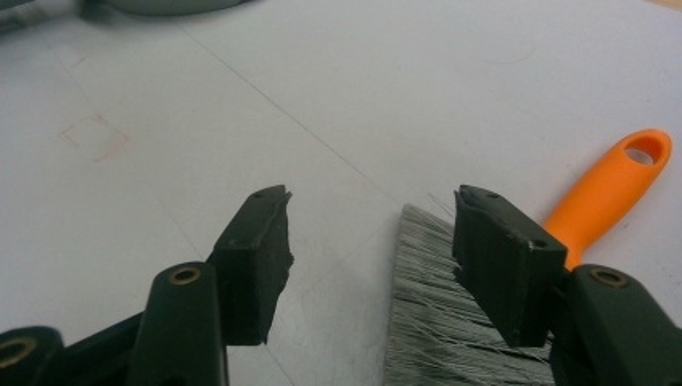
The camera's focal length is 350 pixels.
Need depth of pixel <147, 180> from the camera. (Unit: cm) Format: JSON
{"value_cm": 19.8}

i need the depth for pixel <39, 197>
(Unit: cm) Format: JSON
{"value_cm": 19.5}

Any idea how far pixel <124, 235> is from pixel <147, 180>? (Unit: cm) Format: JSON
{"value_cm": 3.5}

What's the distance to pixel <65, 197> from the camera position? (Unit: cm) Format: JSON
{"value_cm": 19.4}

